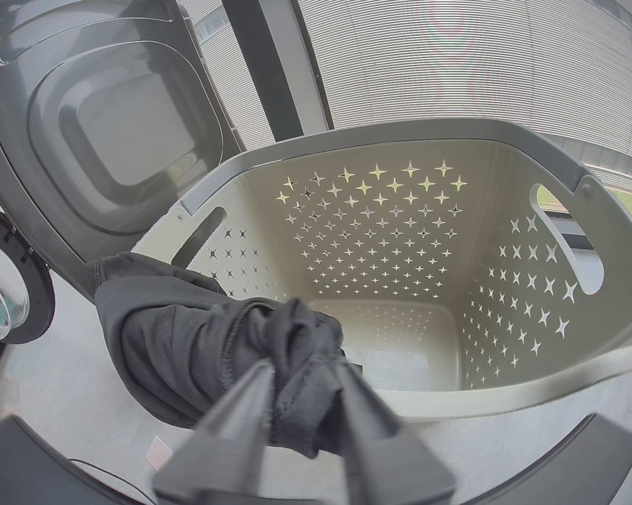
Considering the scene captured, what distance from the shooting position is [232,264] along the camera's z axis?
298mm

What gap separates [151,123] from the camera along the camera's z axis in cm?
22.8

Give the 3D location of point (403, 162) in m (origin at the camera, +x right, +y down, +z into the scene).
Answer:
(0.108, -0.110, 0.240)

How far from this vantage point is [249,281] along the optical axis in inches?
12.98

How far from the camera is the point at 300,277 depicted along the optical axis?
438mm

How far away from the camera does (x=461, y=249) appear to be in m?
0.290

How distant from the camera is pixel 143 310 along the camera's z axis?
108 mm

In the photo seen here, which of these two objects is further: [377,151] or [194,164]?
[194,164]

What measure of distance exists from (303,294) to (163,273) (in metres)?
0.330

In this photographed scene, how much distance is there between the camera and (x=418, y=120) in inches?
7.94

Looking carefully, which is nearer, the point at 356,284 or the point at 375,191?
the point at 375,191

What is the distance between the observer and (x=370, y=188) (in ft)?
0.909

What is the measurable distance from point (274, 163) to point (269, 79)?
180mm

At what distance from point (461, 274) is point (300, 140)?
327 millimetres

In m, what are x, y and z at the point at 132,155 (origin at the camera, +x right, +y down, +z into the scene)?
(-0.248, -0.132, 0.210)

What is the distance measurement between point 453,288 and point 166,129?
55.4cm

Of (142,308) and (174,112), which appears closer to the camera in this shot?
(142,308)

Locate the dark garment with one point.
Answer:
(183, 337)
